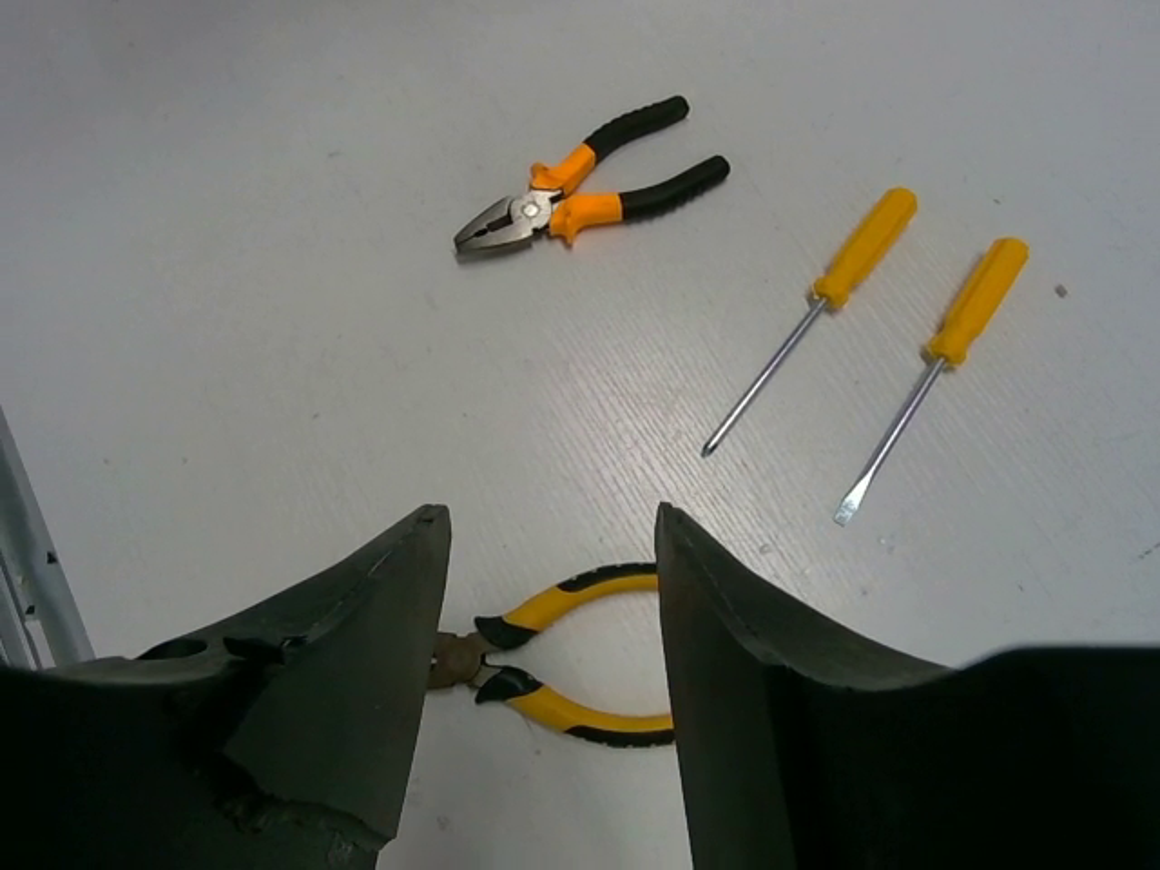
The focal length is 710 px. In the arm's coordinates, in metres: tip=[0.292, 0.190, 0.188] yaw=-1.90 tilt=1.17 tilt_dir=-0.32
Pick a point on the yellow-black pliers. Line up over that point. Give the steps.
Yellow-black pliers: at (553, 709)
Spot straight below the gripper: (569, 591)
Offset right in the picture: about -0.006 m
Offset up in the picture: about -0.048 m
Picture right, in the arm's axes = (cos(yaw), sin(yaw)) = (cos(-1.90), sin(-1.90)) = (-0.323, -0.946)
Picture up, in the arm's axes = (-sin(yaw), cos(yaw)) = (0.946, -0.323)
Move = offset right * picture right + offset up * picture up = -0.006 * (-0.323, -0.946) + (-0.048) * (0.946, -0.323) = (-0.043, 0.021) m
Target = tip + move = (0.292, 0.190) + (-0.043, 0.021) = (0.249, 0.211) m
Distance to move = sqrt((-0.043)^2 + 0.021^2) = 0.048 m
Lined up before moving (within 0.02 m)? 0.048 >= 0.02, so no
